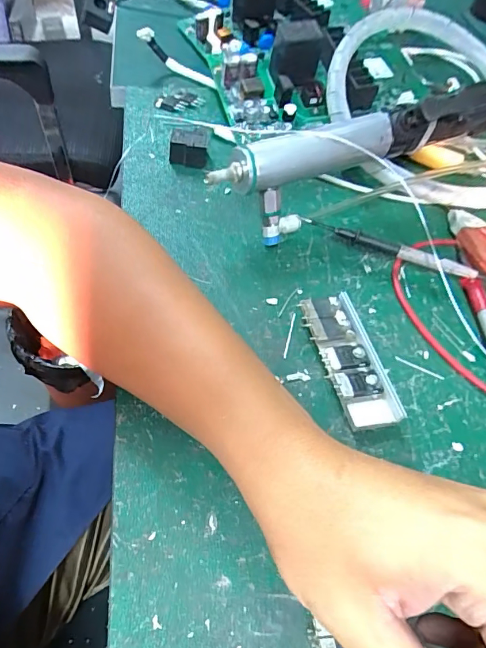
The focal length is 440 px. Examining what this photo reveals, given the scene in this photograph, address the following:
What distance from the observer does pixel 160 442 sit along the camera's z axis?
252 mm

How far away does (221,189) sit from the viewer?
39.9cm

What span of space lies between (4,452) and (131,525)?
0.25 metres

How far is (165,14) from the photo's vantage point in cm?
59.3

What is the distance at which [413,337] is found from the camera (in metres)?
0.34

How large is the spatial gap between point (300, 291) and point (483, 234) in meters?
0.16

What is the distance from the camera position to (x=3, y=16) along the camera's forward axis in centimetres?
150.8

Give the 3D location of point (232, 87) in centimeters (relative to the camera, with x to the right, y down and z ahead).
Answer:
(-1.9, -21.5, 45.7)

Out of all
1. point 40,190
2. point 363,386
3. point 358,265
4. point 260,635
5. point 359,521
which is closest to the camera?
point 359,521

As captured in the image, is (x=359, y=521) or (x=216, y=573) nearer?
(x=359, y=521)

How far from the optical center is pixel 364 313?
0.35 meters

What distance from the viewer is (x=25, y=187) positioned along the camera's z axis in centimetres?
25.5

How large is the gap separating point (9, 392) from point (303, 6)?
96.6cm

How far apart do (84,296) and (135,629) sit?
17.8cm

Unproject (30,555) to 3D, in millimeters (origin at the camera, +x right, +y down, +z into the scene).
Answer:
(-198, 217, 351)

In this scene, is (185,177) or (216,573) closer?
(216,573)

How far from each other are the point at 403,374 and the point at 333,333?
0.179 ft

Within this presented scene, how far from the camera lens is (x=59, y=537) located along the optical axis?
367mm

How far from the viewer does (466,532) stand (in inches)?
5.71

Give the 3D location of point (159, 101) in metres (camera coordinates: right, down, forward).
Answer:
(-0.090, -0.212, 0.461)

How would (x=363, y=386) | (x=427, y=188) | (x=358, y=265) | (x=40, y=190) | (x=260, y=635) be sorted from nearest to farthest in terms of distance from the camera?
(x=260, y=635)
(x=40, y=190)
(x=363, y=386)
(x=358, y=265)
(x=427, y=188)

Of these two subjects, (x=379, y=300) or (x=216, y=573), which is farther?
(x=379, y=300)
